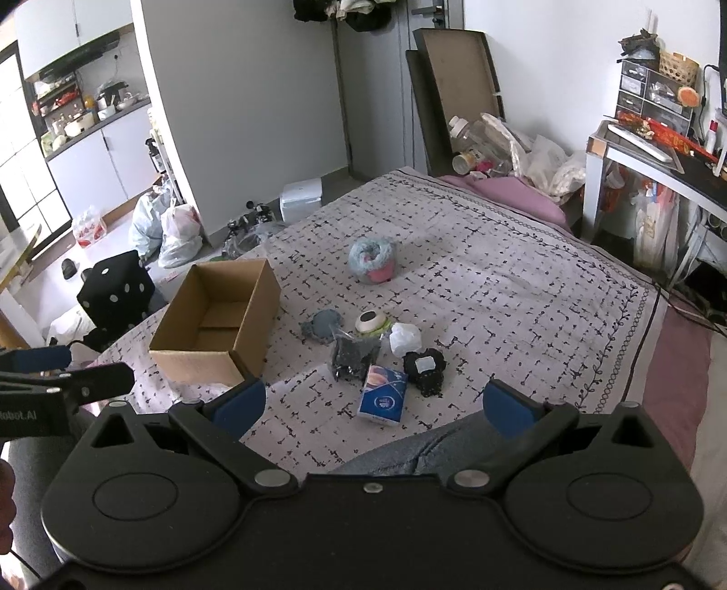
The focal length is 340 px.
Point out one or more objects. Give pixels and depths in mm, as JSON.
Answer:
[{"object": "open cardboard box", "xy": [218, 317], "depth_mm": 557}, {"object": "blue-pink fluffy ball", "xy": [373, 259], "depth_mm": 567}, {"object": "white wad", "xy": [405, 338], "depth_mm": 449}, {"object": "black pouch", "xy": [426, 369], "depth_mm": 421}, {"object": "grey plush", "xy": [321, 325], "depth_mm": 519}, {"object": "white eyeball toy", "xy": [370, 321], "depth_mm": 482}]

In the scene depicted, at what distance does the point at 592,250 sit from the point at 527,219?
0.521 feet

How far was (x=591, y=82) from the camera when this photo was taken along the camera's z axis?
70.0 centimetres

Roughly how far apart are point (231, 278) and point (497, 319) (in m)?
0.441

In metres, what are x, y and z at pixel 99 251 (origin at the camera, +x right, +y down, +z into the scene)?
(-1.785, -0.315, 1.664)

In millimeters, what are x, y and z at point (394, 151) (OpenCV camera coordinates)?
(101, -725, 1550)

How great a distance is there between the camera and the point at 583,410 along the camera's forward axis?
360 millimetres

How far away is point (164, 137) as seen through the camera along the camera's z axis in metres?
1.187

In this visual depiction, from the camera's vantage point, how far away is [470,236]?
64.7cm

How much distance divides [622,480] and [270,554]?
64 millimetres

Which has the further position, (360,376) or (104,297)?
(104,297)

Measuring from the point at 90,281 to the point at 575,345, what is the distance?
162.9 centimetres

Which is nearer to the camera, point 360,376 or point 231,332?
point 360,376

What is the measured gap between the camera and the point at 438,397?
0.414 m

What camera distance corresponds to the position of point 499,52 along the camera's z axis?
2.860 feet

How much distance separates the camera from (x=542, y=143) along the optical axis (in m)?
0.837

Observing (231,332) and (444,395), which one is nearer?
(444,395)

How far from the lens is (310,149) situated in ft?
5.339
